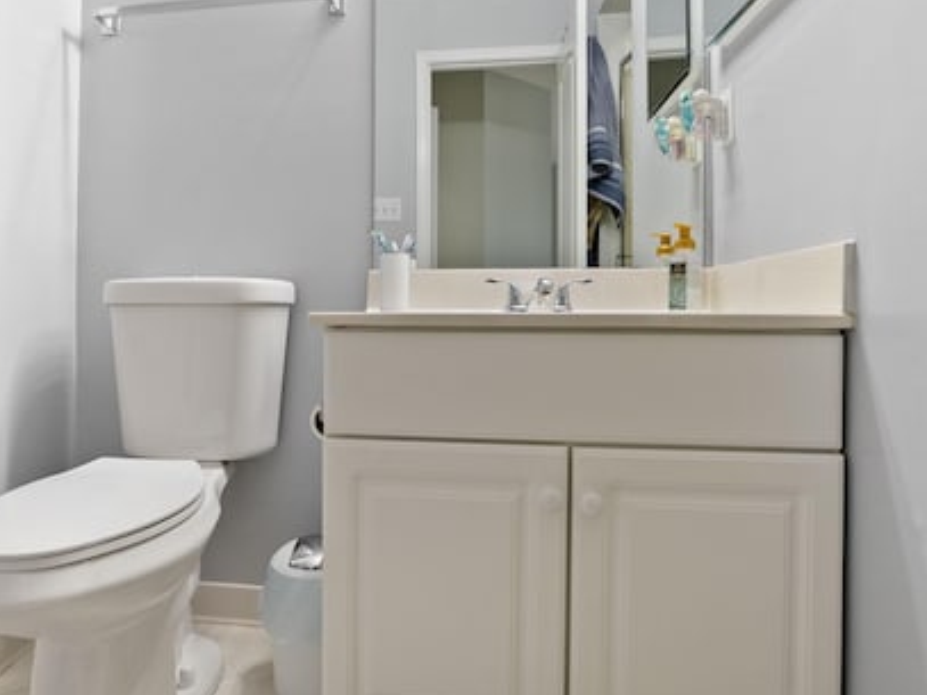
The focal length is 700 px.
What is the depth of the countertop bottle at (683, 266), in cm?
142.2
